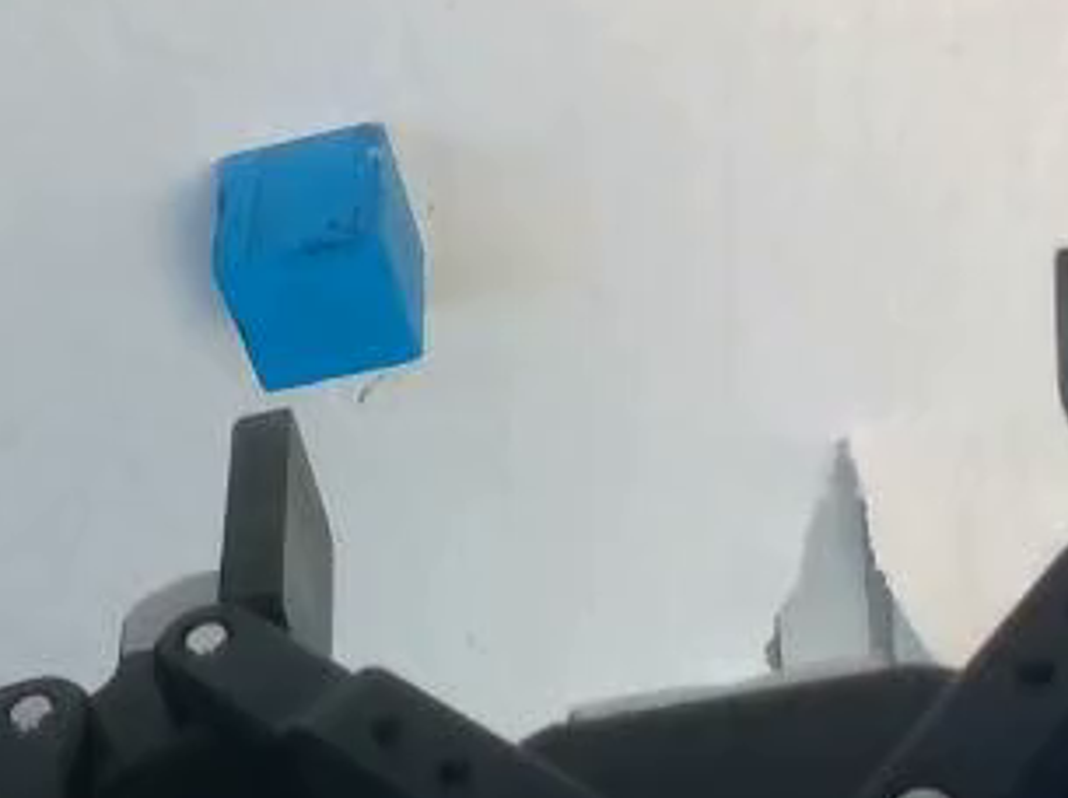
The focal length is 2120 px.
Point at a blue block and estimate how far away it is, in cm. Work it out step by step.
Pixel: (323, 253)
Opposite edges: (291, 142), (343, 374)
Span in pixels = sqrt((343 - 291)^2 + (374 - 142)^2) = 238 px
Physical span ≈ 6.7 cm
Distance from the camera = focal length * physical span / span in pixels = 2120 * 6.7 / 238 = 59.7 cm
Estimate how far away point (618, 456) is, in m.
0.698
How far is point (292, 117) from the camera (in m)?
0.606
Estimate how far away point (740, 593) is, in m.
0.744
